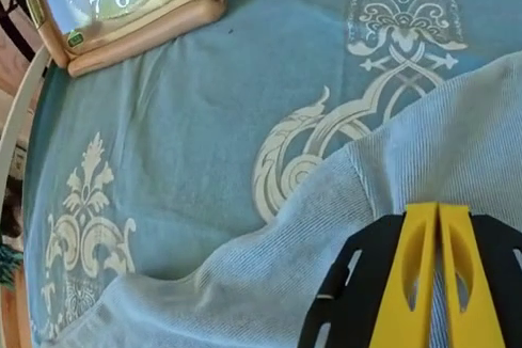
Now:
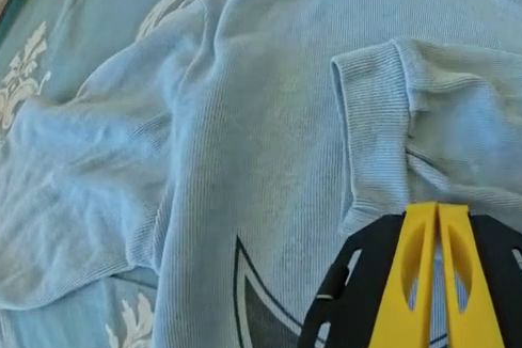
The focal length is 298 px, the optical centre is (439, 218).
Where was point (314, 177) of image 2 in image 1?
out of view
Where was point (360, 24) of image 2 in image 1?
out of view
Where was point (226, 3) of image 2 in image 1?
[389, 165]
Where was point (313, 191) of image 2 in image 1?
out of view
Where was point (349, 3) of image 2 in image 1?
out of view
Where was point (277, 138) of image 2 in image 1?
out of view
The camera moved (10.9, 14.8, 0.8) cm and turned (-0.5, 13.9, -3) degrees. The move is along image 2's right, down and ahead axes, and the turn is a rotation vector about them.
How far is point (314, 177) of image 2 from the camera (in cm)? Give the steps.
Same point in image 1: out of view, so can't triangulate
Estimated depth ≈ 18.6 cm
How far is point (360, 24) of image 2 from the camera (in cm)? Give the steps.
Same point in image 1: out of view, so can't triangulate
Estimated depth ≈ 21.7 cm
